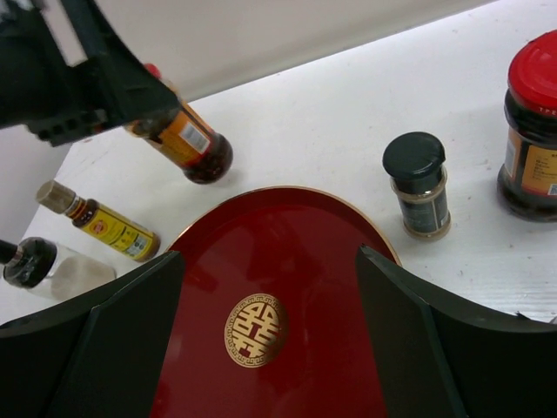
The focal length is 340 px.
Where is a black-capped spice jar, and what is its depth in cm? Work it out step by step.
Position in the image: (414, 156)
Edge pixels: (393, 188), (445, 183)
Apparent size = √((445 − 393)² + (188 − 183)²) = 52 px
True size ≈ 3.6 cm
Depth = focal length × true size / apparent size = 340 × 3.6 / 52 = 23.5 cm
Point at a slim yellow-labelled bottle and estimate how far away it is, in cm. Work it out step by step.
Position in the image: (91, 217)
Edge pixels: (90, 234), (105, 206)
Apparent size = √((105 − 90)² + (234 − 206)²) = 32 px
True size ≈ 3.6 cm
Depth = focal length × true size / apparent size = 340 × 3.6 / 32 = 38.2 cm
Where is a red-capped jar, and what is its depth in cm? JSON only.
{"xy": [526, 180], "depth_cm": 24.1}
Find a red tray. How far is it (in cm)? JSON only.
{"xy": [270, 341], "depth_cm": 32.0}
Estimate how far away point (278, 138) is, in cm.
46.2
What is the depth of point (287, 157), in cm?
43.7
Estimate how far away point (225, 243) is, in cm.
40.5
